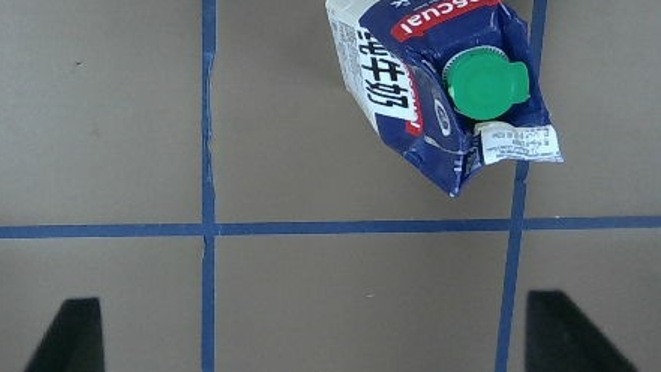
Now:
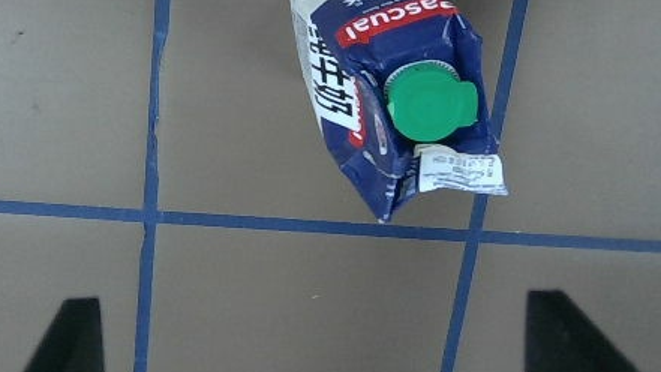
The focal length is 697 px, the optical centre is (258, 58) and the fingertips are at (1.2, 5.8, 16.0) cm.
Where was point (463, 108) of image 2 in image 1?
[517, 86]
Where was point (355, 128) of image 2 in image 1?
[412, 118]
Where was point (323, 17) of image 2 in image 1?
[372, 20]
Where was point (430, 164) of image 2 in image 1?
[491, 139]
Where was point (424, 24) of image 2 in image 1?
[473, 15]
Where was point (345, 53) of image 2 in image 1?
[404, 46]
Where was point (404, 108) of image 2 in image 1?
[463, 90]
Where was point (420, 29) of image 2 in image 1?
[469, 19]
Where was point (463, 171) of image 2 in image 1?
[522, 143]
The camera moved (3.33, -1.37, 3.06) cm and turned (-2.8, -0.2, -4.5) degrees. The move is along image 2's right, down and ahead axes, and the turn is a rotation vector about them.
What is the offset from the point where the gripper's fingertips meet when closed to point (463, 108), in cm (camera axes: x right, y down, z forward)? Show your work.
Same point in image 1: (517, 86)
Lens distortion: small
Without the rotation = (517, 86) rotated by (2.8, 0.2, 4.5) degrees = (518, 72)
Shift in x = 518 − 463 = 55 px
Pixels from centre = 518 − 258 = 260 px
Depth = (focal length × move right − pixels from centre × move ahead) / shift = (697 × 3.33 − 260 × 3.06) / 55 = (2321.01 − 795.6) / 55 = 1525.41 / 55 = 27.7 cm
Right of the camera = (x − centre x) × depth / focal length = (463 − 258) × 27.7 / 697 = 8.1 cm
Down from the camera = (y − centre y) × depth / focal length = (108 − 58) × 27.7 / 697 = 2.0 cm
Offset = (right, down, depth) − fingertips = (8.1, 2.0, 27.7) − (1.2, 5.8, 16.0) = (6.9, -3.8, 11.7) cm
Between the fingers? no
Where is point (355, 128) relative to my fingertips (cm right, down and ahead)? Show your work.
Same point in image 1: (412, 118)
Lens distortion: small
Without the rotation = (412, 118) rotated by (2.8, 0.2, 4.5) degrees = (410, 96)
Shift in x = 410 − 355 = 55 px
Pixels from centre = 410 − 258 = 152 px
Depth = (focal length × move right − pixels from centre × move ahead) / shift = (697 × 3.33 − 152 × 3.06) / 55 = (2321.01 − 465.12) / 55 = 1855.89 / 55 = 33.7 cm
Right of the camera = (x − centre x) × depth / focal length = (355 − 258) × 33.7 / 697 = 4.7 cm
Down from the camera = (y − centre y) × depth / focal length = (128 − 58) × 33.7 / 697 = 3.4 cm
Offset = (right, down, depth) − fingertips = (4.7, 3.4, 33.7) − (1.2, 5.8, 16.0) = (3.5, -2.4, 17.7) cm
Between the fingers? no
